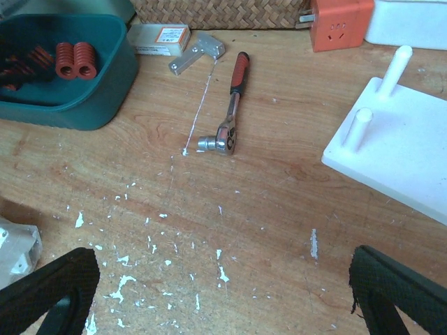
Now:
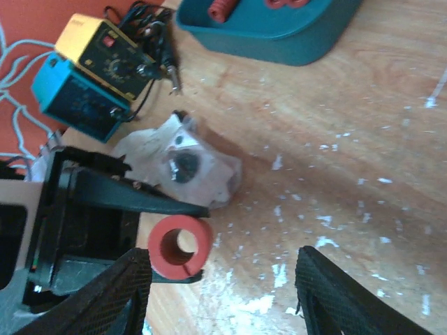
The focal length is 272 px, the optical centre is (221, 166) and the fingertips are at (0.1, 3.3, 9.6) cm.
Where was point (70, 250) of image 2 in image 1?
out of view
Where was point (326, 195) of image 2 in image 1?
[123, 239]
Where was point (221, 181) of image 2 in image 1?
[19, 252]
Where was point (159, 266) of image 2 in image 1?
out of view
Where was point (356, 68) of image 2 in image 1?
[136, 129]
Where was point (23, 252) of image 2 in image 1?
out of view
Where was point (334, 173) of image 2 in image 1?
[127, 218]
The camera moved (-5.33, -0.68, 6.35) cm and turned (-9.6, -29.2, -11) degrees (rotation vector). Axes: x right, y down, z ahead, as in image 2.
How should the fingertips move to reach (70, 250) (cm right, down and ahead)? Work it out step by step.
Same point in image 1: out of view, so can't triangulate
Depth by eye ≈ 15.9 cm
Right of the camera = (x − centre x) × depth / focal length = (70 − 221) × 15.9 / 272 = -8.8 cm
Down from the camera = (y − centre y) × depth / focal length = (250 − 166) × 15.9 / 272 = 4.9 cm
Offset = (right, down, depth) − fingertips = (-8.8, 4.9, 15.9) − (0.1, 3.3, 9.6) = (-8.9, 1.6, 6.3) cm
Between the fingers? no
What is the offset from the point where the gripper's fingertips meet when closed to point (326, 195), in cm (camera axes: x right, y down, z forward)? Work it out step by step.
Same point in image 1: (123, 239)
Lens distortion: small
Corrected for the turn = (123, 239) rotated by (9.6, 29.2, 11) degrees = (259, 183)
Parallax in x = 259 − 326 = -67 px
Pixels from centre = 259 − 221 = 38 px
Depth = (focal length × move right − pixels from centre × move ahead) / parallax = (272 × (-5.33) − 38 × 6.35) / (-67) = (-1449.76 − 241.3) / (-67) = -1691.06 / (-67) = 25.2 cm
Right of the camera = (x − centre x) × depth / focal length = (326 − 221) × 25.2 / 272 = 9.7 cm
Down from the camera = (y − centre y) × depth / focal length = (195 − 166) × 25.2 / 272 = 2.7 cm
Offset = (right, down, depth) − fingertips = (9.7, 2.7, 25.2) − (0.1, 3.3, 9.6) = (9.6, -0.6, 15.6) cm
Between the fingers? no
